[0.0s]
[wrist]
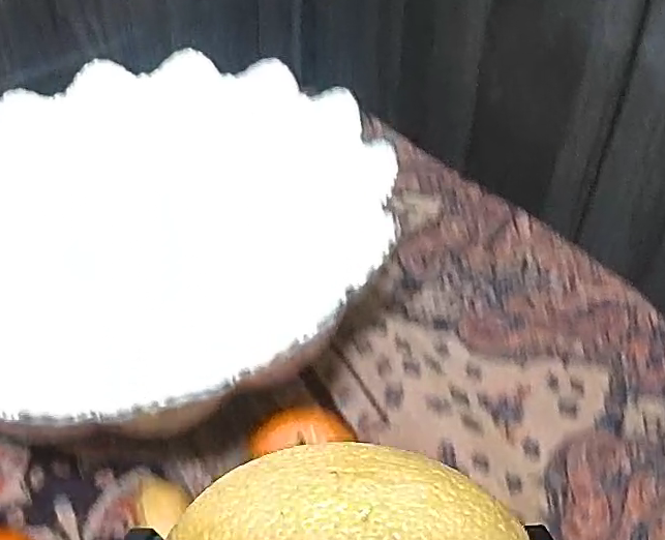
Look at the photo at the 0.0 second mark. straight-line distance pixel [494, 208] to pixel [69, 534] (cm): 30.1
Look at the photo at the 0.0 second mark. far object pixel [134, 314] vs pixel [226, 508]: pixel [134, 314]
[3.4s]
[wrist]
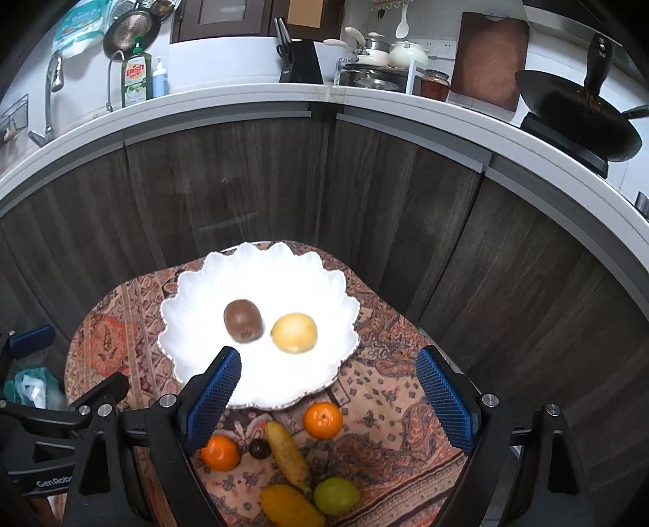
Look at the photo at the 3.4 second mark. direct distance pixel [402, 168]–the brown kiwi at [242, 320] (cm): 34.5
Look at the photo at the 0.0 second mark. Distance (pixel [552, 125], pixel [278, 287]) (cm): 21.8
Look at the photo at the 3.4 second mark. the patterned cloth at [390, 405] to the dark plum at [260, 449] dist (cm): 17.8
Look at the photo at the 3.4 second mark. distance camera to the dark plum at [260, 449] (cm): 23.1
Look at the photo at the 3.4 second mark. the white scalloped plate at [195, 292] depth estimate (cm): 36.3
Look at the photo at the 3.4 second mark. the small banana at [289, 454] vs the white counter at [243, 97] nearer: small banana
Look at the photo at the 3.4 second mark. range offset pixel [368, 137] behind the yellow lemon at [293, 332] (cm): 8.3
